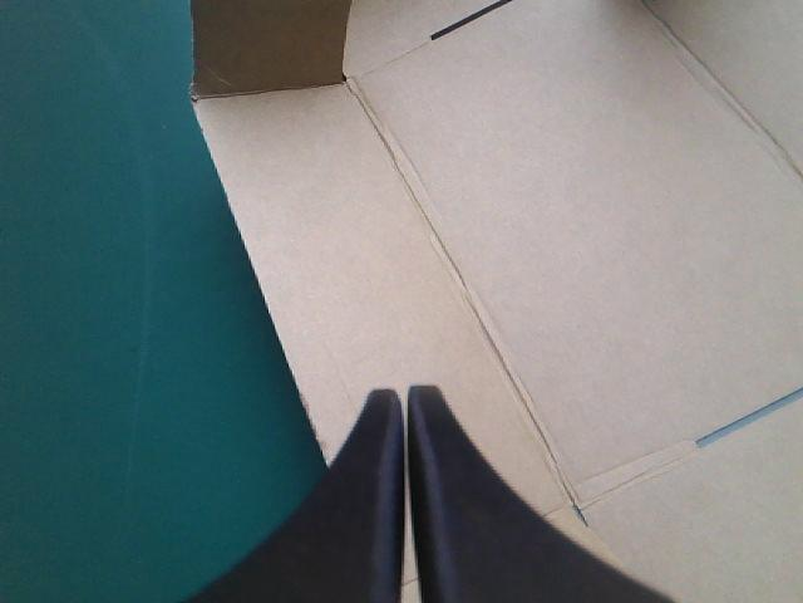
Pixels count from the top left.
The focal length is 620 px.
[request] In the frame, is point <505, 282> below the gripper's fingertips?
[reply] No.
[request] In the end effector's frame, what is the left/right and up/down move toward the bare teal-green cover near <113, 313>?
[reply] Move the gripper 6.6 inches to the left and 3.3 inches down.
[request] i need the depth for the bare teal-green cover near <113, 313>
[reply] Roughly 14.6 inches.
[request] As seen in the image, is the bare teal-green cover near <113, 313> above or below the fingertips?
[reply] The bare teal-green cover near <113, 313> appears above the fingertips in the image.
